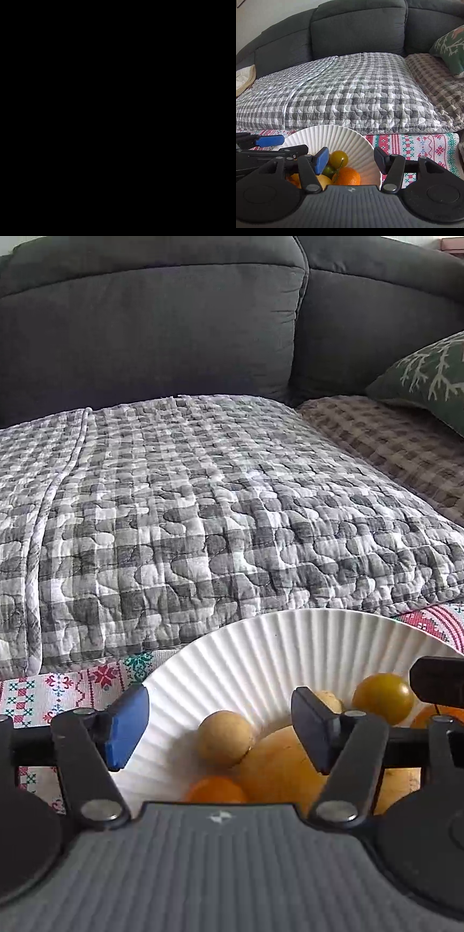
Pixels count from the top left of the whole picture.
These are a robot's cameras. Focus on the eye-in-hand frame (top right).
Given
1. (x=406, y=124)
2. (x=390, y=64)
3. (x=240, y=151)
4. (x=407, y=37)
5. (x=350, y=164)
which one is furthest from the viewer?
(x=407, y=37)

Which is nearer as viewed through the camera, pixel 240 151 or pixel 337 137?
pixel 240 151

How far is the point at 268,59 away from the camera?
0.814 metres

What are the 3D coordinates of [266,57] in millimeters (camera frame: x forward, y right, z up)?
(815, -670, 464)

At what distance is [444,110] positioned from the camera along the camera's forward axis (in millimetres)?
222

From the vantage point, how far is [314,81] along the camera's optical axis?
408 millimetres

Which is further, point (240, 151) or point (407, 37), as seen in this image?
point (407, 37)

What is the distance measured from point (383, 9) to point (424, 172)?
0.753 meters

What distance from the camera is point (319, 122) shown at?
29.2 centimetres

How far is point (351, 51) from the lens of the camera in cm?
66.0

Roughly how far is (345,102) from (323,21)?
2.207ft

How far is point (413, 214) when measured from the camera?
1.38 inches

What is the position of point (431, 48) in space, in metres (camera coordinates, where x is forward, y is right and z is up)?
(0.473, 0.382, 0.315)

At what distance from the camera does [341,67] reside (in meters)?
0.514

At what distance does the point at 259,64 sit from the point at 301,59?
0.446 m

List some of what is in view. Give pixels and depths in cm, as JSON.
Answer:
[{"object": "small green fruit", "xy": [328, 171], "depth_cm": 17.9}, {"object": "yellow-green tomato-like fruit", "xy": [338, 159], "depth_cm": 18.3}]

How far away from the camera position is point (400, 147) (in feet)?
0.650

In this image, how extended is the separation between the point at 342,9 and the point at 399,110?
0.715 meters
